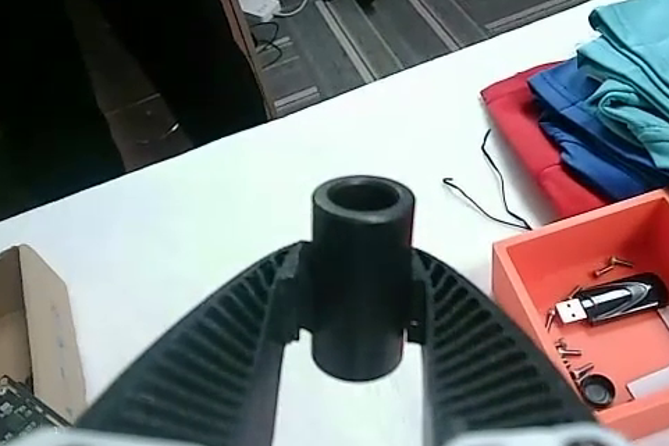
Width of the black sleeve please. The black sleeve measures 0.020m across.
What's the camera depth reading for the black sleeve? In camera coordinates, the black sleeve has a depth of 0.120m.
How long is the black sleeve from one end to the other? The estimate for the length of the black sleeve is 0.044m.
